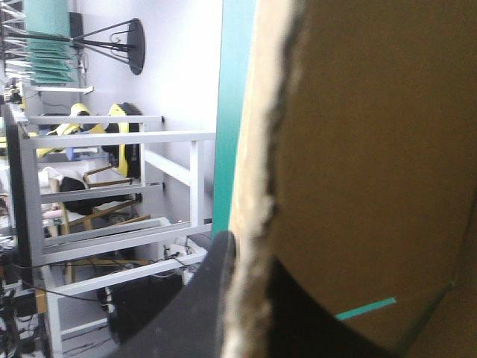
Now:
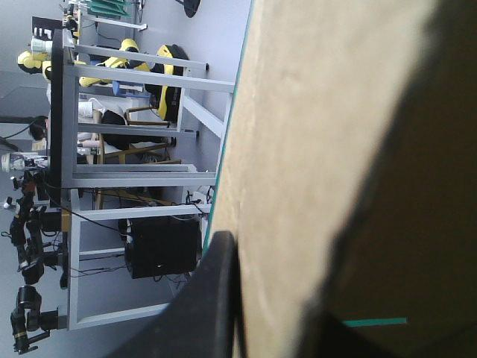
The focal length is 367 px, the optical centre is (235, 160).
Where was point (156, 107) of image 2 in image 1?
[116, 166]
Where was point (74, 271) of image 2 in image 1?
[57, 355]
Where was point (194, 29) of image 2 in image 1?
[144, 85]
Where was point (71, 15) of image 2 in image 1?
[13, 88]
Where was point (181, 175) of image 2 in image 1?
[154, 231]
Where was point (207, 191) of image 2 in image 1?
[185, 242]
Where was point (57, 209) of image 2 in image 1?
[28, 291]
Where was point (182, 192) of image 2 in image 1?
[158, 247]
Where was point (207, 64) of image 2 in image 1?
[163, 116]
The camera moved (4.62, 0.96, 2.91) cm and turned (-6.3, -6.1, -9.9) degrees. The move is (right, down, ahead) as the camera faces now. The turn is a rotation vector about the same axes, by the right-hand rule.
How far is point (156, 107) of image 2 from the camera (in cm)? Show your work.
In image 1: (116, 166)
Lens distortion: small
Corrected for the turn = (116, 166) rotated by (6.3, 6.1, 9.9) degrees = (161, 109)
Disparity in x = 161 - 156 = 5 px, too small to triangulate
Estimated depth ≈ 361.3 cm
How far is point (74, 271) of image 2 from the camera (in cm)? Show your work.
In image 1: (57, 355)
Lens distortion: small
Corrected for the turn = (57, 355) rotated by (6.3, 6.1, 9.9) degrees = (85, 272)
Disparity in x = 85 - 74 = 11 px
Pixels from centre = 85 - 235 = -150 px
Depth = (focal length · move right - pixels from centre · move ahead) / disparity = (367 · 4.62 - (-150) · 2.91) / 11 = (1695.54 - (-436.5)) / 11 = 2132.04 / 11 = 193.8 cm
